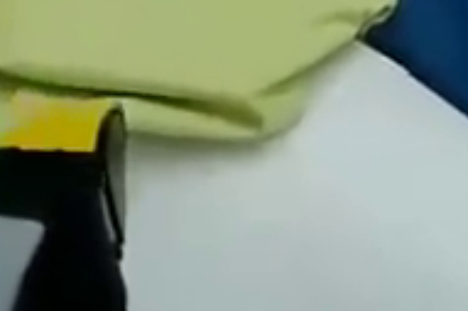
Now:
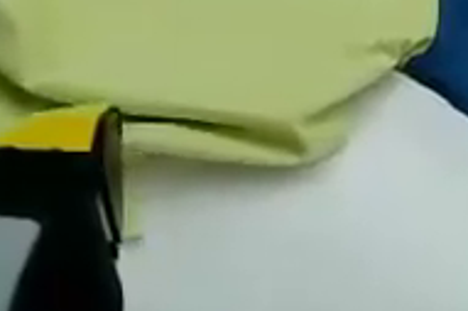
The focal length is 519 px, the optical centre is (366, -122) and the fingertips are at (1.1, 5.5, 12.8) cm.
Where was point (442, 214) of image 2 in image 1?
[401, 189]
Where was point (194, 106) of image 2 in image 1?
[153, 80]
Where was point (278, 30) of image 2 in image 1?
out of view
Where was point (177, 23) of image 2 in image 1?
out of view
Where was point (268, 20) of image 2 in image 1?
out of view
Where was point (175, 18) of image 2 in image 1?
out of view
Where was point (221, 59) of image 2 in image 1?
[180, 31]
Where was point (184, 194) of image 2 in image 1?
[140, 170]
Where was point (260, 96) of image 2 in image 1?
[221, 70]
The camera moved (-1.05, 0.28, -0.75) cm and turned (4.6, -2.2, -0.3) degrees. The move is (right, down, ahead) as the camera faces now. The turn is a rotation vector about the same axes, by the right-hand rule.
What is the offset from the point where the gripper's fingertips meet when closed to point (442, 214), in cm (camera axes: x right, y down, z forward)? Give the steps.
Match in image 1: (401, 189)
Lens distortion: too large to triangulate
Estimated depth ≈ 17.4 cm
Right of the camera ≈ 3.0 cm
Down from the camera ≈ 13.4 cm
From the fingertips = (right, down, depth) - fingertips = (3.0, 13.4, 17.4) - (1.1, 5.5, 12.8) = (1.9, 7.9, 4.6) cm
If I closed now, would that point be between the fingertips? no
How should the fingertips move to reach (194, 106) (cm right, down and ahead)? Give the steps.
Match in image 1: (153, 80)
Lens distortion: too large to triangulate
Estimated depth ≈ 20.3 cm
Right of the camera ≈ -7.5 cm
Down from the camera ≈ 10.0 cm
From the fingertips = (right, down, depth) - fingertips = (-7.5, 10.0, 20.3) - (1.1, 5.5, 12.8) = (-8.6, 4.5, 7.5) cm
If I closed now, would that point be between the fingertips? no
